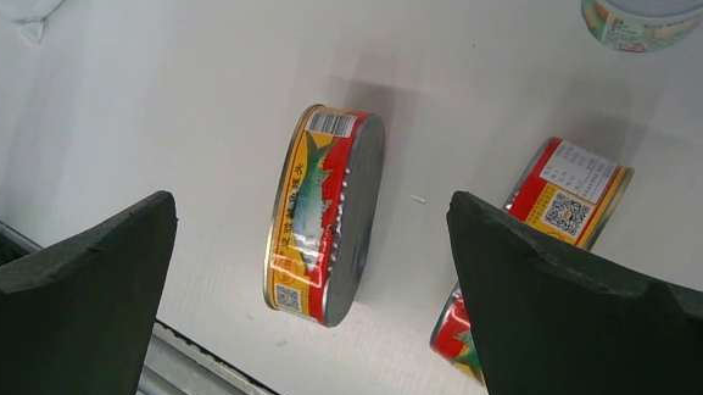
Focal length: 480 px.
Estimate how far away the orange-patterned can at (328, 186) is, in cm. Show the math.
True size: about 13.4 cm
Edge pixels: (304, 315), (343, 109)
Apparent size = sqrt((343 - 304)^2 + (315 - 109)^2) = 210 px
Distance from the camera = focal length * true size / apparent size = 480 * 13.4 / 210 = 30.6 cm
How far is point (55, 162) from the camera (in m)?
0.506
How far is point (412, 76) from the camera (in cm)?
34.8
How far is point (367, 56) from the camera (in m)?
0.365
